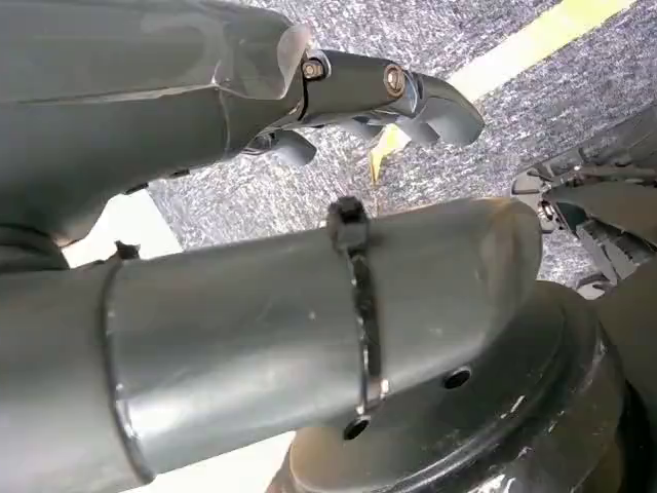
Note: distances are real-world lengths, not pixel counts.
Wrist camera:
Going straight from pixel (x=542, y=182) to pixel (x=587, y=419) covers 53.4cm.
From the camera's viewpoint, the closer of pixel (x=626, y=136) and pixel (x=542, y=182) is pixel (x=626, y=136).
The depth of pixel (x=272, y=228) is 95.1cm.
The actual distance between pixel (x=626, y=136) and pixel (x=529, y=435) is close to 53.3cm.
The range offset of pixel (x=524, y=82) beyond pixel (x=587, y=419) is 44.9cm.
